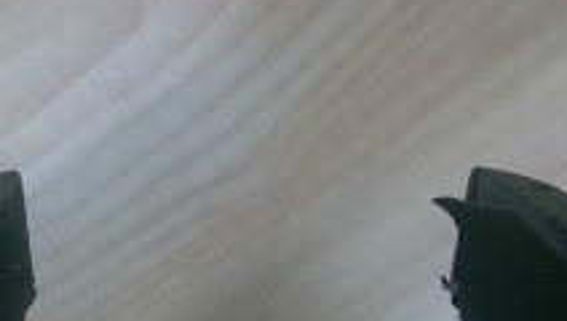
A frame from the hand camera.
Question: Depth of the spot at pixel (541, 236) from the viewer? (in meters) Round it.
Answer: 0.09

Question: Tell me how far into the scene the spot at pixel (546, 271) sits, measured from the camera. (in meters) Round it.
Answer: 0.09

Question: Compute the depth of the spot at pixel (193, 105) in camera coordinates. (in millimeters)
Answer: 168

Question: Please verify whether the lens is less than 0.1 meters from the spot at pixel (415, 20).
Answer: Nope

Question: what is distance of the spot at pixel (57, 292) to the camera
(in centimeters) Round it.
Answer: 15

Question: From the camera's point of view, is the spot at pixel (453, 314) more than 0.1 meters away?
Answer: Yep

